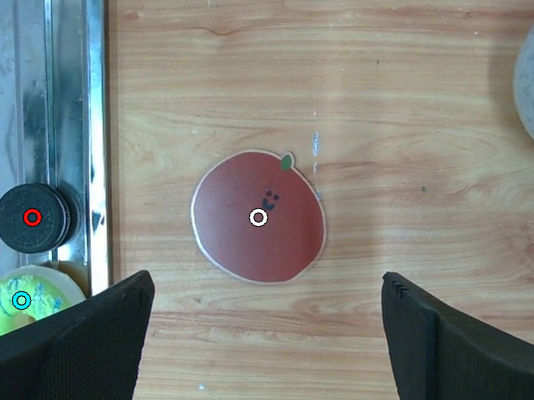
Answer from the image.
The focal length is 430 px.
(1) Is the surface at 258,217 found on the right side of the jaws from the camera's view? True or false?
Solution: false
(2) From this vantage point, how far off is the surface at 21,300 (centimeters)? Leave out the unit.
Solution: 25.8
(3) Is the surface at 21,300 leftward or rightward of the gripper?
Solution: left
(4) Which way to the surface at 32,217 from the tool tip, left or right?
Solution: left
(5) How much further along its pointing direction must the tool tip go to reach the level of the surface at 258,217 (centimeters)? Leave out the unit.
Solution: 10.0
